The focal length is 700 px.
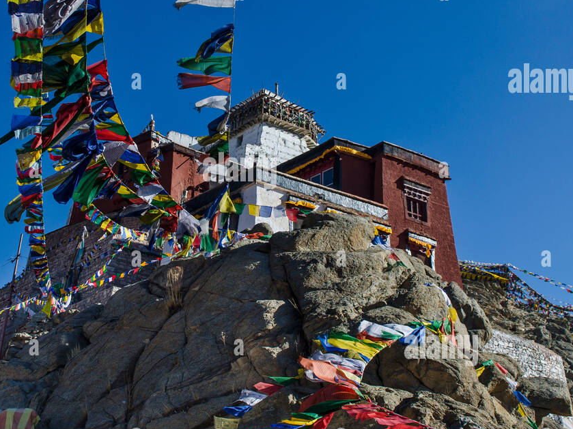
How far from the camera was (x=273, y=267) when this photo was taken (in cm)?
1707

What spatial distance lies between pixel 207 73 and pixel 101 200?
15.7 metres

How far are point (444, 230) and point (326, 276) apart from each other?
51.0 feet

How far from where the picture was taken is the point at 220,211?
19.2 metres

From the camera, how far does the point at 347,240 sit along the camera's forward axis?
1843cm

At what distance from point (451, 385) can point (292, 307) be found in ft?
12.5

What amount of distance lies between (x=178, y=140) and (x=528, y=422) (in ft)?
88.7

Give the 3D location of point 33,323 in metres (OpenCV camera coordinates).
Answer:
(-8.60, 3.73, 23.39)

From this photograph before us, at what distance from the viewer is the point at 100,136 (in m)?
15.1

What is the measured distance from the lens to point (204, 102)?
15.1 m

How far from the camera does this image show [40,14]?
491 inches

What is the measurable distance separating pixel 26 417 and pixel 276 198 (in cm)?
1327

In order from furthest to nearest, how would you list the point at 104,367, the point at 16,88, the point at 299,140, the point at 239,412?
the point at 299,140, the point at 104,367, the point at 16,88, the point at 239,412

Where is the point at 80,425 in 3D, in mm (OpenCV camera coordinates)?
(-4374, 4495, 14709)

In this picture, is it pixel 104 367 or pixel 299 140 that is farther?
pixel 299 140

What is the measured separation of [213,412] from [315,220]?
24.0 ft

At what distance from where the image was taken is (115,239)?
974 inches

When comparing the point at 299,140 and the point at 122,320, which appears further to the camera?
the point at 299,140

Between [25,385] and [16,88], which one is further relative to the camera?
[25,385]

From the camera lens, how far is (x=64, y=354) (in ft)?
57.5

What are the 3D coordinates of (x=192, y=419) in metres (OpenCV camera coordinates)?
(-1.76, 3.87, 13.15)

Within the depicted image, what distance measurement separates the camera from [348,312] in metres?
14.8

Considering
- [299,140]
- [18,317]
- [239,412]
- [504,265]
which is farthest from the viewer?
[299,140]
